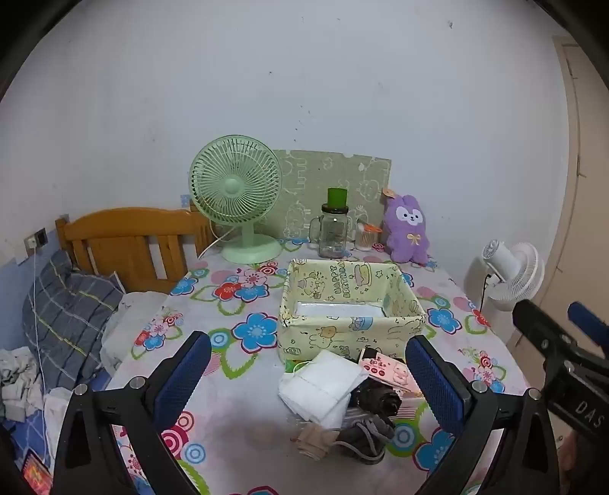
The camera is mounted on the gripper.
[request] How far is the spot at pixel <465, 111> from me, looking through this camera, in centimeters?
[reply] Its depth is about 53.5cm.
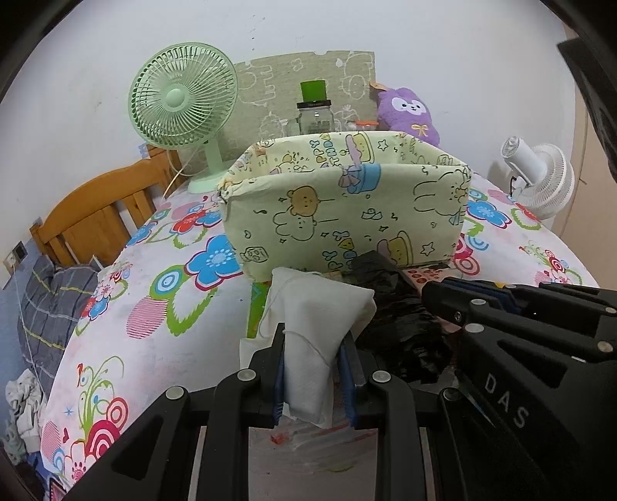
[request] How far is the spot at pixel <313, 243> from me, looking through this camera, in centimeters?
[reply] Its depth is about 18.1cm.
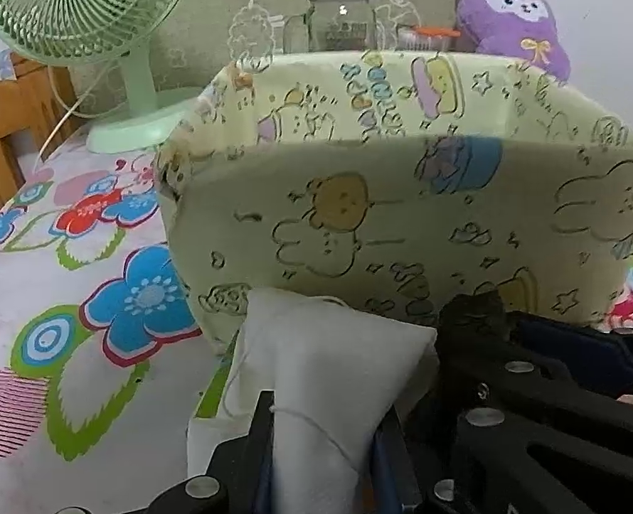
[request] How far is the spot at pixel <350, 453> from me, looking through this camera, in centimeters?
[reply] Its depth is about 9.0cm.
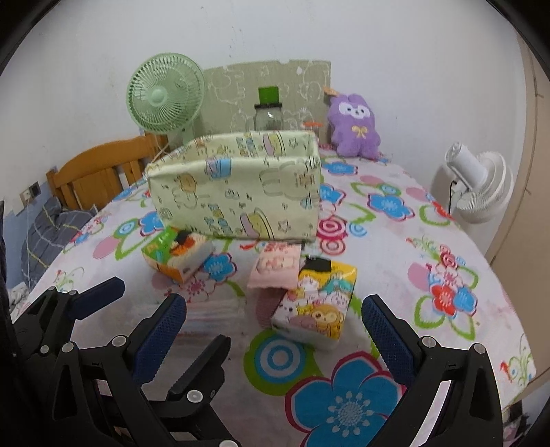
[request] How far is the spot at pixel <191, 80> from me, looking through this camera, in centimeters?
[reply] Its depth is about 35.2cm.
